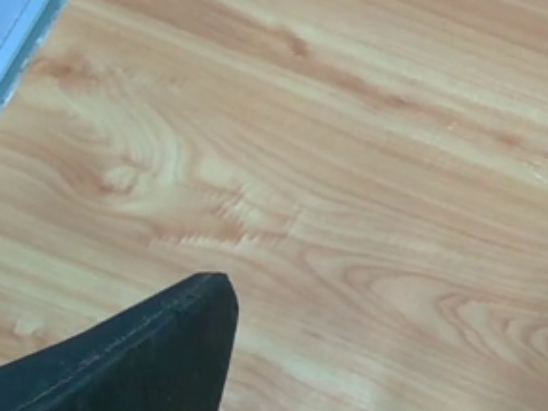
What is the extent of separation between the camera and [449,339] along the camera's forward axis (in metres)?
0.348

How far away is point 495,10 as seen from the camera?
38.9cm

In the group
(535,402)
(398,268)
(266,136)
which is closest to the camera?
(535,402)

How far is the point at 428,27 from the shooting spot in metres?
0.392

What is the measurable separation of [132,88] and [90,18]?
0.144 feet

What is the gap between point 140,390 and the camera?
0.117 meters

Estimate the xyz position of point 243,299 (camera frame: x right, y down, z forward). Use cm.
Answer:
(-1.1, 4.0, 37.0)

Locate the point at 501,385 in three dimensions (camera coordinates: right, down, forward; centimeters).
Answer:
(9.5, 7.6, 33.8)

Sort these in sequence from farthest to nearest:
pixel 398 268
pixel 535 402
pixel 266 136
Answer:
pixel 266 136 → pixel 398 268 → pixel 535 402

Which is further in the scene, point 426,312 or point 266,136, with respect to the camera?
point 266,136

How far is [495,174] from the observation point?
14.37 inches

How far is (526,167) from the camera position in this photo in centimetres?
36.3

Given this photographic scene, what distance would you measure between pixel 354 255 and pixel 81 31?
0.172 m

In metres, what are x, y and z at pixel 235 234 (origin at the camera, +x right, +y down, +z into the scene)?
(-0.015, 0.013, 0.379)

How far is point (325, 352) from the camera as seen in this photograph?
14.04 inches

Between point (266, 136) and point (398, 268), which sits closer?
point (398, 268)

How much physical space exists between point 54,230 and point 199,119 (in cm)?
7.9

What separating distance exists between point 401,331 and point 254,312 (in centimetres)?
6.4

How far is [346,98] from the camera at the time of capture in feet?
1.276

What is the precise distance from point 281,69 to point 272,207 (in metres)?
0.068

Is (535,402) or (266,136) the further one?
(266,136)

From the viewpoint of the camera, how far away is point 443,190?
1.205 ft

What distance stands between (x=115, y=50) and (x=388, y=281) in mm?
171
